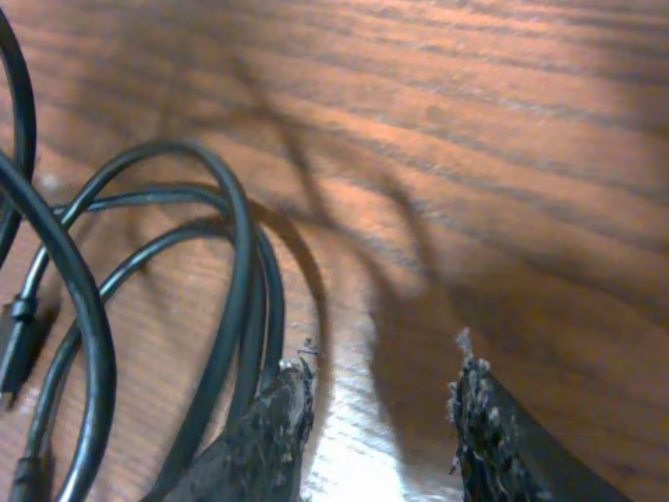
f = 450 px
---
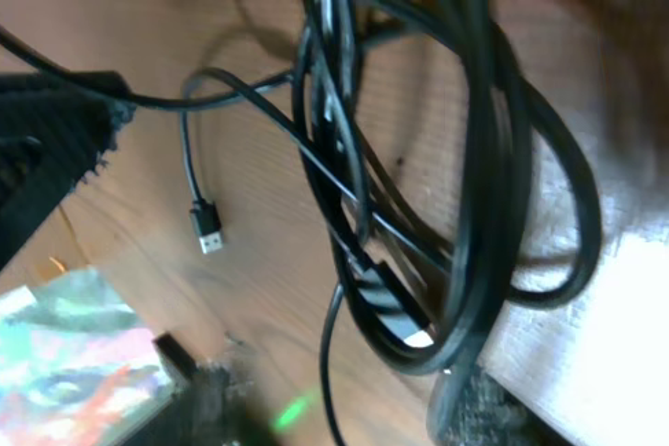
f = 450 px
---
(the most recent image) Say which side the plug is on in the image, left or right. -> left
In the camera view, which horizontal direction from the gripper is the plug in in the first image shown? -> left
